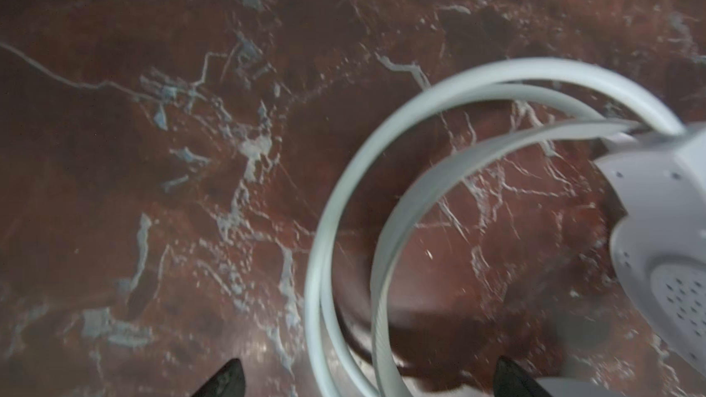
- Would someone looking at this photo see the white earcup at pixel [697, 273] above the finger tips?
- Yes.
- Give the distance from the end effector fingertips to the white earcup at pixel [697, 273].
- 15.0 centimetres.
